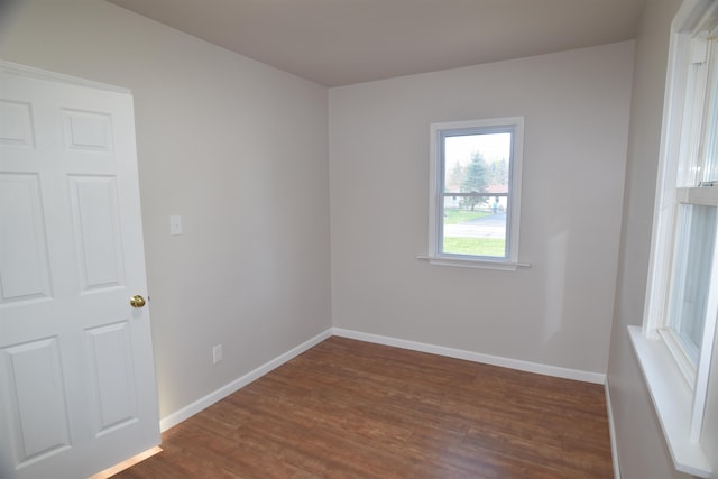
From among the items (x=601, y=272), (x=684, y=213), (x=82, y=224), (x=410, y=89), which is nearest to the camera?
(x=684, y=213)

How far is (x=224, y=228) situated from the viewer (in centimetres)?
285

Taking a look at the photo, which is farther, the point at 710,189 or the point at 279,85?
the point at 279,85

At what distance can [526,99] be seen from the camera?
3029 mm

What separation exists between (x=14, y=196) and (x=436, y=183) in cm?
291

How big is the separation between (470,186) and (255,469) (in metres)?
2.68

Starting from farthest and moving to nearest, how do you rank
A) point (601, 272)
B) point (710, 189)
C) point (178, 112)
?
point (601, 272) > point (178, 112) > point (710, 189)

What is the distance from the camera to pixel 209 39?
2.58m

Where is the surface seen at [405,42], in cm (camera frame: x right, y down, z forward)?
(33, -140, 265)

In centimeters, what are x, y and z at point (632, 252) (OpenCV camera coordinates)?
(156, 8, 214)

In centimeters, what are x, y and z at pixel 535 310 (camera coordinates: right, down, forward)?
(151, 60, 319)

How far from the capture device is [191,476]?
2084 mm

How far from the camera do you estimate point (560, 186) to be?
9.82 ft

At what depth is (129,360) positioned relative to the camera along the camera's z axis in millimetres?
2162

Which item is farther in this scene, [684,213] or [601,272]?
[601,272]

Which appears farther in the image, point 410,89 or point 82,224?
point 410,89

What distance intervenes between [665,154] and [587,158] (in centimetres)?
152

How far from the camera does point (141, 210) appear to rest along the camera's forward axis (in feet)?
7.54

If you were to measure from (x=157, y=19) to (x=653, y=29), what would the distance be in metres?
2.77

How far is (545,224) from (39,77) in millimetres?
3357

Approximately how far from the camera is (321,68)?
3.22 metres

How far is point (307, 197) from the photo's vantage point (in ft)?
12.1

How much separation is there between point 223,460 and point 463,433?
149cm
